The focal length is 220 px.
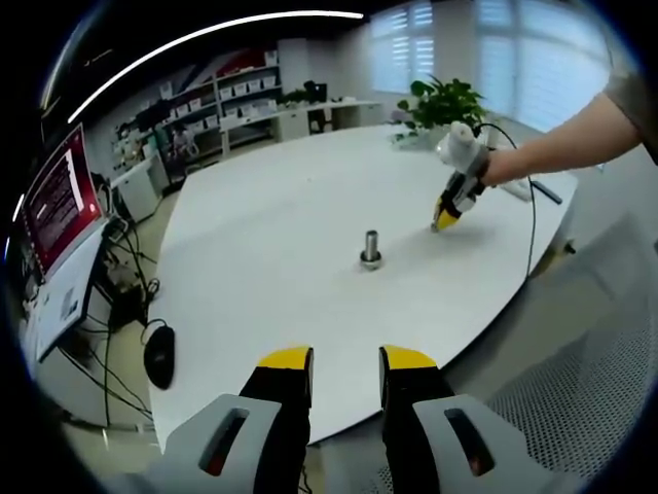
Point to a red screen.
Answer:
(62, 201)

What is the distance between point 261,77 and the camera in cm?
361.4

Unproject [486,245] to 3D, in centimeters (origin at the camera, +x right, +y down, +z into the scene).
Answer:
(30.5, -1.2, 39.3)

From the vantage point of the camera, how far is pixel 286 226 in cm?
47.0

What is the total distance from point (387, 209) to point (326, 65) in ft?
18.488

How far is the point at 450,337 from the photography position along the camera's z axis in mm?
264

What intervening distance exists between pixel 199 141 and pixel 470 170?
559.6 centimetres

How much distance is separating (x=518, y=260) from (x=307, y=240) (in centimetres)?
45.2

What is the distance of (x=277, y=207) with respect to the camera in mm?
537

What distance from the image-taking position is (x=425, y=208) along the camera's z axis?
1.637 feet

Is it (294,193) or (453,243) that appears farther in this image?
(294,193)

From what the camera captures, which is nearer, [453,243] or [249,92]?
[453,243]

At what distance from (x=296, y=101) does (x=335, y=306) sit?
11.669 feet

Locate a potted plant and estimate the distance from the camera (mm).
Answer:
[442, 103], 700 mm

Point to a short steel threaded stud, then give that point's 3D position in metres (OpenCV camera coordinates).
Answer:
[370, 247], at (0.043, -0.006, 0.343)

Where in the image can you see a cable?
(534, 225)

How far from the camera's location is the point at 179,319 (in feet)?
0.979

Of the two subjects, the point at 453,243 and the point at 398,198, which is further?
the point at 398,198

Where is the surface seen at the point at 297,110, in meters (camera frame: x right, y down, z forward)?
(-0.641, -1.958, 2.538)

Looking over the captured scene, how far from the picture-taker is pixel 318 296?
0.332 metres

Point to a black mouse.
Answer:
[157, 356]

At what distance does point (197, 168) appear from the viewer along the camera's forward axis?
333.2cm
